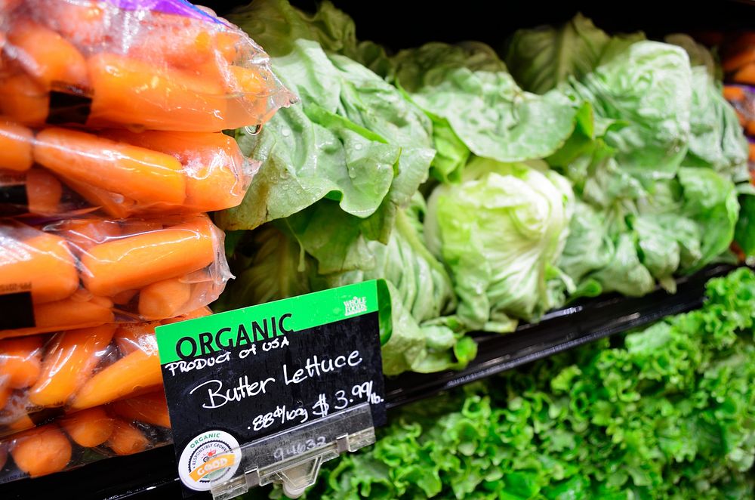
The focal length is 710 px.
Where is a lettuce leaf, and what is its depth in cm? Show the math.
Location: (480, 106)
Opposite edges: (392, 63), (562, 145)
Size in pixels = √((562 - 392)² + (145 - 63)²) = 189 px
Physical size ≈ 15.0 cm
Depth = focal length × physical size / size in pixels = 710 × 15.0 / 189 = 56.3 cm
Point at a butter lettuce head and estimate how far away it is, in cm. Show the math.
Location: (390, 263)
Opposite edges: (238, 242), (474, 342)
Size in pixels = √((474 - 238)² + (342 - 242)²) = 256 px
Physical size ≈ 17.0 cm
Depth = focal length × physical size / size in pixels = 710 × 17.0 / 256 = 47.1 cm
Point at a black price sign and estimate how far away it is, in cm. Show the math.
Location: (268, 374)
Opposite edges: (171, 421), (377, 322)
Size in pixels = √((377 - 171)² + (421 - 322)²) = 229 px
Physical size ≈ 12.2 cm
Depth = focal length × physical size / size in pixels = 710 × 12.2 / 229 = 37.8 cm
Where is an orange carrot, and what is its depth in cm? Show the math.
Location: (111, 165)
Opposite edges: (35, 143), (185, 188)
Size in pixels = √((185 - 35)² + (188 - 143)²) = 157 px
Physical size ≈ 6.9 cm
Depth = focal length × physical size / size in pixels = 710 × 6.9 / 157 = 31.2 cm
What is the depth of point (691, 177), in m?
0.699
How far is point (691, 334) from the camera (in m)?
0.676
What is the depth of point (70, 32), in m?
0.300
